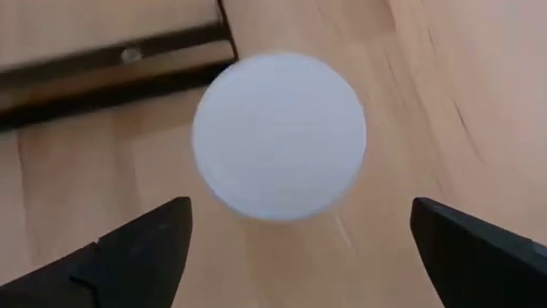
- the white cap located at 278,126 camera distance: 8.6 cm.
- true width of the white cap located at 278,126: 4.1 cm.
